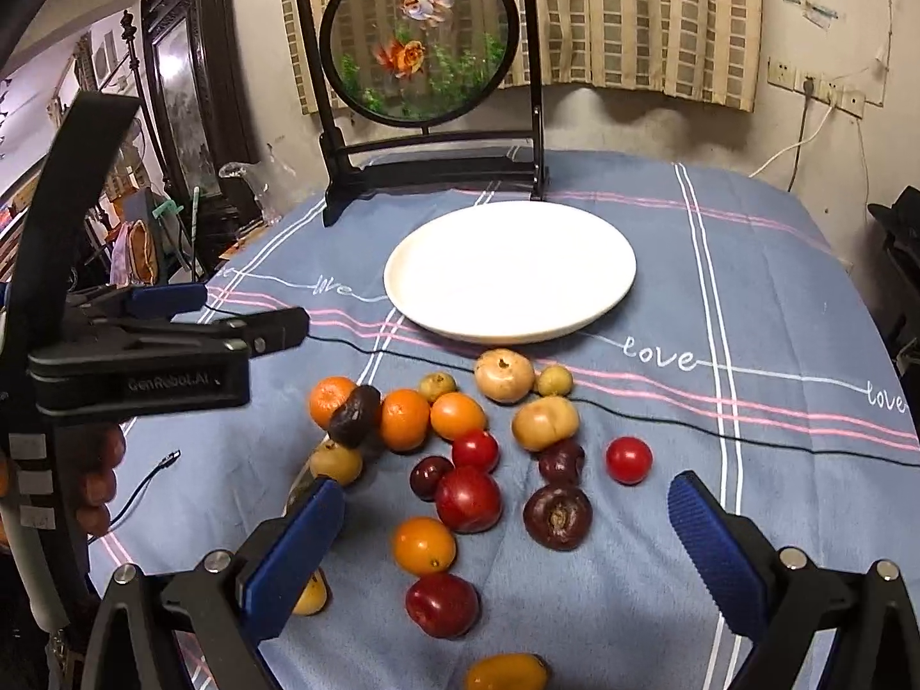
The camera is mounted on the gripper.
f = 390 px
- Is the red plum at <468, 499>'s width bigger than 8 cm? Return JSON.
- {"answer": false}
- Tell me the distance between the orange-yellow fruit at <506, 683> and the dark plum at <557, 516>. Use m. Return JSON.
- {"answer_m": 0.104}
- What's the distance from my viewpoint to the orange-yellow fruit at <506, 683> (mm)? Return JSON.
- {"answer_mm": 149}
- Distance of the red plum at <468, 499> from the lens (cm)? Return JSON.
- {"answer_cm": 21.9}
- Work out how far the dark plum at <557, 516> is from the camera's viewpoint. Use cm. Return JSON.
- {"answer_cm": 22.2}
